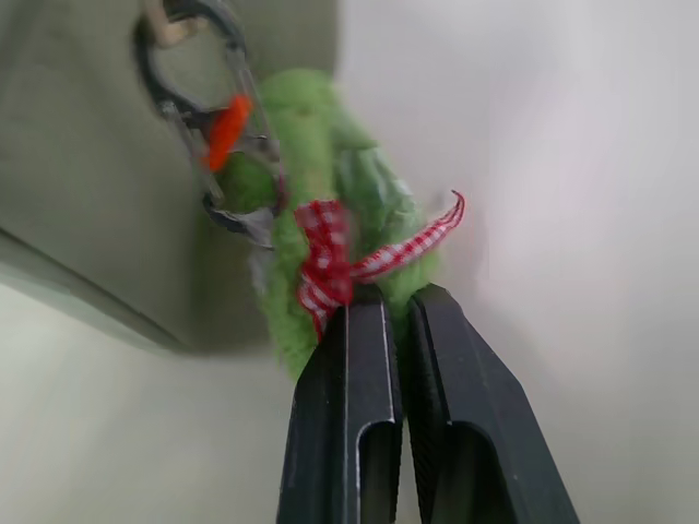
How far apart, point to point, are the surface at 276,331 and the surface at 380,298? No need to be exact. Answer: A straight line from the surface at 276,331 to the surface at 380,298 would be 2 centimeters long.
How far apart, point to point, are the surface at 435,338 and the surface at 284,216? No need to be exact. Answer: A straight line from the surface at 435,338 to the surface at 284,216 would be 4 centimeters long.
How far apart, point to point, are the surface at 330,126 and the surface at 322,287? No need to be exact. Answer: A straight line from the surface at 330,126 to the surface at 322,287 would be 4 centimeters long.
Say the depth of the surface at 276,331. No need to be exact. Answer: The camera sees the surface at 276,331 at a depth of 9 centimeters.
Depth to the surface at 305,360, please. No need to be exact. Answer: The estimated depth of the surface at 305,360 from the camera is 8 centimeters.
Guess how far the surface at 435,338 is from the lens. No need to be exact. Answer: Seen from the camera, the surface at 435,338 lies at a depth of 7 centimeters.
